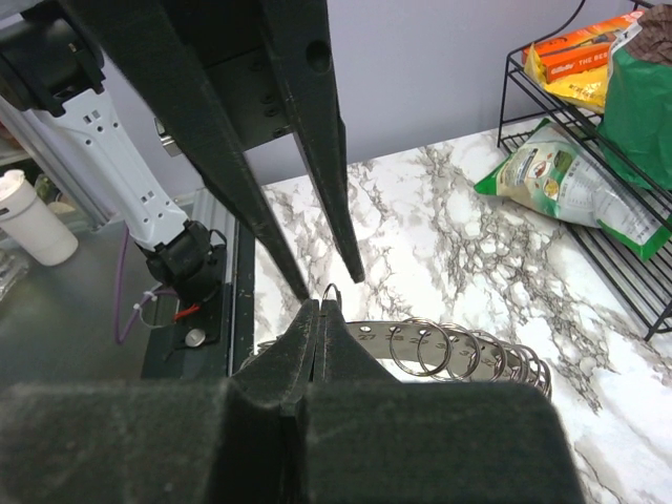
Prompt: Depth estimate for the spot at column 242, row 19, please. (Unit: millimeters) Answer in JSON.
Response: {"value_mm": 133}

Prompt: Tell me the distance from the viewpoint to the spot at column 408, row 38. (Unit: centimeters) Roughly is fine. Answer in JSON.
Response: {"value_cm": 70}

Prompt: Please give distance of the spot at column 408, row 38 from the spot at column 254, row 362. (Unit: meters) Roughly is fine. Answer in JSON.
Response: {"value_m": 0.74}

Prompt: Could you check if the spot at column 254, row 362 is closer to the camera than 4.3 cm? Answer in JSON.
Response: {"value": false}

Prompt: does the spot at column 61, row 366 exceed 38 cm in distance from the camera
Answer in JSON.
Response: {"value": true}

